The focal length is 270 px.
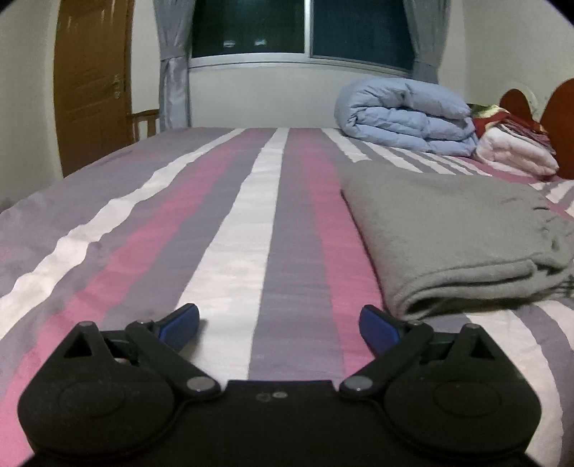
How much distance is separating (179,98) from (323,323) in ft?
5.677

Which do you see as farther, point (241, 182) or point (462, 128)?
point (462, 128)

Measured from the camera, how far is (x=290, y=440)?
1.66 inches

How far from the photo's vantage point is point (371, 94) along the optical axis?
773 millimetres

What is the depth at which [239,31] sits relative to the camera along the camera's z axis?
1359 millimetres

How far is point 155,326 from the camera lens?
3.91 inches

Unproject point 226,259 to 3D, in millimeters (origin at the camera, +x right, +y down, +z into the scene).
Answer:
(-46, 12, 220)

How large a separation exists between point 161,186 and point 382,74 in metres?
1.782

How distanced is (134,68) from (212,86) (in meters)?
0.614

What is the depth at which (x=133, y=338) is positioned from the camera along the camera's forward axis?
0.078 meters

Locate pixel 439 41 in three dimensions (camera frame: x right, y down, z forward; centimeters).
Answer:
(110.6, -141.7, 121.0)

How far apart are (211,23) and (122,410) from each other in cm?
205.2

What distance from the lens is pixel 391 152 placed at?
2.255ft

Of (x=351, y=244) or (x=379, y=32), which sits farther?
(x=379, y=32)

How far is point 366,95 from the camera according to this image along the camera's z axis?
777 mm

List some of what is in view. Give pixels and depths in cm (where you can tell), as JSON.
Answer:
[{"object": "rolled light-blue duvet", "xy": [401, 115], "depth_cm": 79.3}, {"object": "brown door", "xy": [89, 83], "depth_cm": 133.0}, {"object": "striped bed cover", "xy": [222, 244], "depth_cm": 24.3}, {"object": "dark window", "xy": [301, 32]}, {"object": "wooden headboard", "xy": [559, 119]}]

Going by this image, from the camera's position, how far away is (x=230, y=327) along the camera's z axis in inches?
5.98

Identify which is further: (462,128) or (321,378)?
(462,128)
